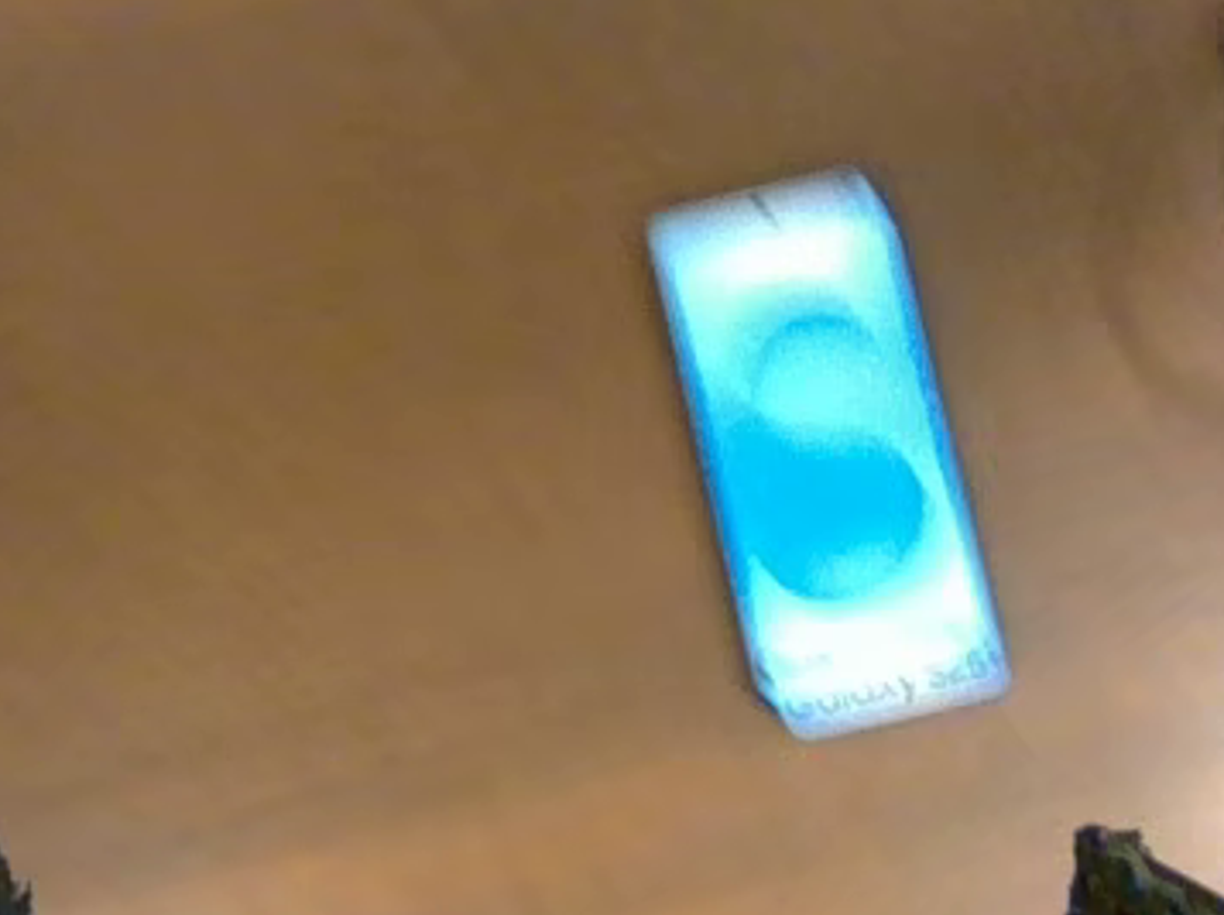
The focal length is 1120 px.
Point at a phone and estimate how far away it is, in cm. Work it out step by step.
Location: (783, 272)
Edge pixels: (760, 190), (892, 718)
Span in pixels = sqrt((892 - 760)^2 + (718 - 190)^2) = 544 px
True span ≈ 17.3 cm
Depth = focal length * true span / span in pixels = 1120 * 17.3 / 544 = 35.6 cm
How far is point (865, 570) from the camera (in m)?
0.346
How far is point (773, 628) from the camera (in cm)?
34.6
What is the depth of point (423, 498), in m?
0.353
